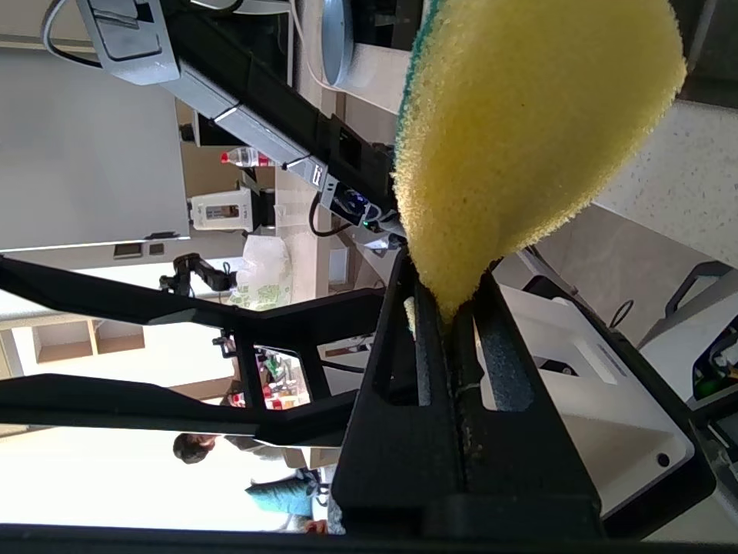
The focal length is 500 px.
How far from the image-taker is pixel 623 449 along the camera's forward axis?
397mm

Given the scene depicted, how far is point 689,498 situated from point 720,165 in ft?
0.88

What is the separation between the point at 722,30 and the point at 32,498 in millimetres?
4550

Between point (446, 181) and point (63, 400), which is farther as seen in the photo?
point (63, 400)

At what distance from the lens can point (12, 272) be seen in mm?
247

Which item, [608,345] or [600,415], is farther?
[608,345]

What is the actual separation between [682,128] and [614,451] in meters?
0.26

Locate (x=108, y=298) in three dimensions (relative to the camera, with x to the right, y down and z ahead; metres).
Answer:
(-0.139, 0.012, 0.270)

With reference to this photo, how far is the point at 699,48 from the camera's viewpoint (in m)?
0.55

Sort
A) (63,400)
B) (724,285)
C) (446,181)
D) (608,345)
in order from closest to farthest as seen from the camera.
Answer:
(446,181), (63,400), (608,345), (724,285)

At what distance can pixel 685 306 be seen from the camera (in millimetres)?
1041

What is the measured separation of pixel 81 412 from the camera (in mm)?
213

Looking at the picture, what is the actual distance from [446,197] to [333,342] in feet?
0.88

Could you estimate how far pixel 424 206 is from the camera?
98 millimetres

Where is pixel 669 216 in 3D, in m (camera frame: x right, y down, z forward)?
(0.236, -0.048, 0.373)

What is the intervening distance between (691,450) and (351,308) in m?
0.32

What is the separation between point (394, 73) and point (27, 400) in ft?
2.61

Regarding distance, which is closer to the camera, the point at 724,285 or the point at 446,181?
the point at 446,181

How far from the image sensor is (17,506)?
356.2 centimetres

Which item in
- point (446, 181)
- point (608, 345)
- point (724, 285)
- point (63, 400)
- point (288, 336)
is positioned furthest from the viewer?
point (724, 285)

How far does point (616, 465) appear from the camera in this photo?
41.3 cm

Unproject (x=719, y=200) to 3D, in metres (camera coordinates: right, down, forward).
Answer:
(0.250, -0.055, 0.337)

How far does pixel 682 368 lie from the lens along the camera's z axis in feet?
3.46
